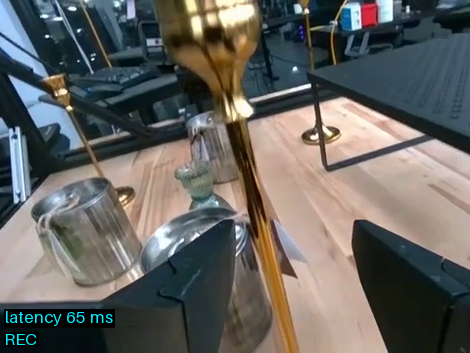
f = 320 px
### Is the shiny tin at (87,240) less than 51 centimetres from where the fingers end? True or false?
True

